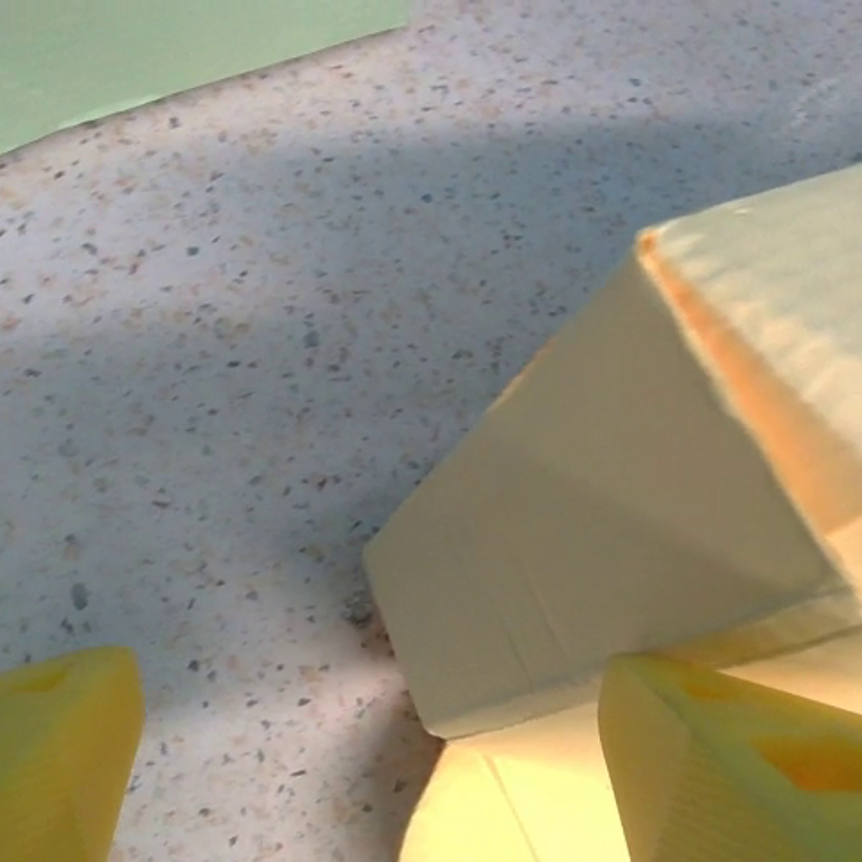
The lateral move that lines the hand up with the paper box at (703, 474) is 0.039 m to the right.
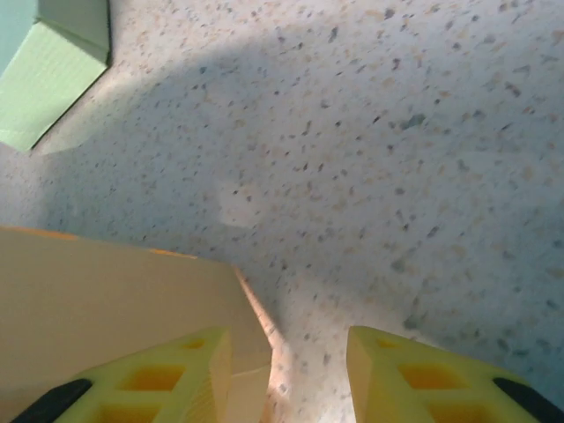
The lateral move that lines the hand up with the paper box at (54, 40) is 0.137 m to the left.
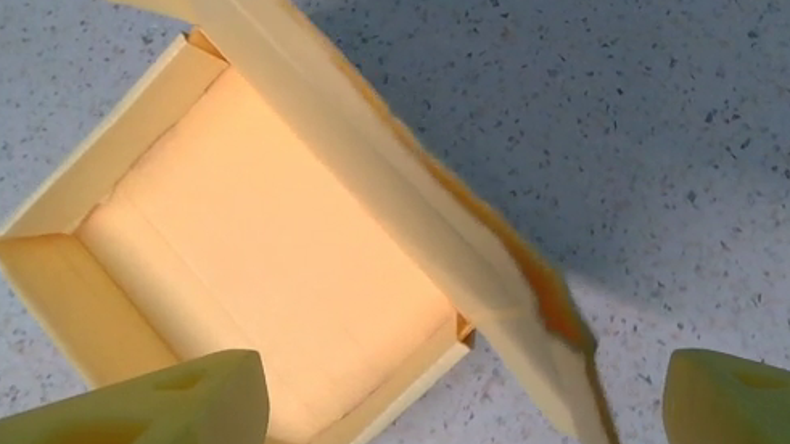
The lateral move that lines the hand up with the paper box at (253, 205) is 0.088 m to the left.
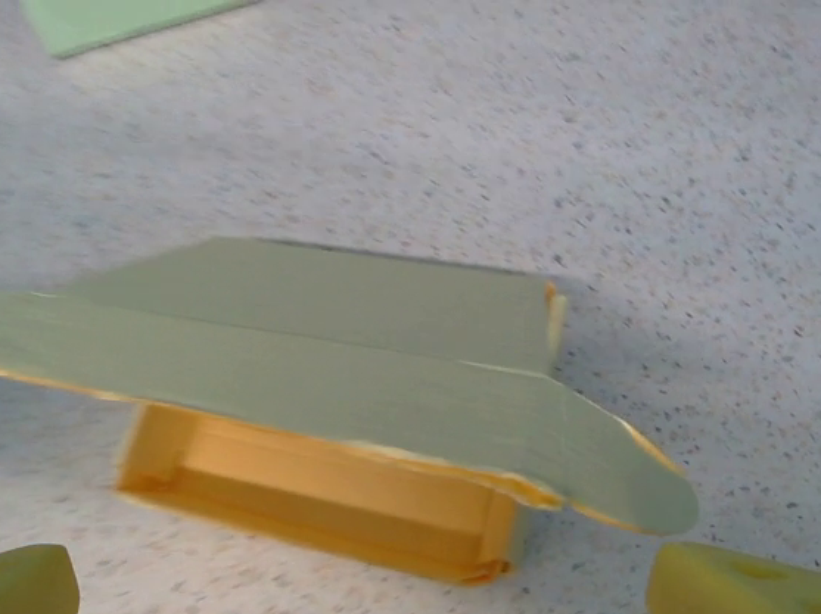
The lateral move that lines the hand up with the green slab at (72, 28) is 0.184 m to the left.
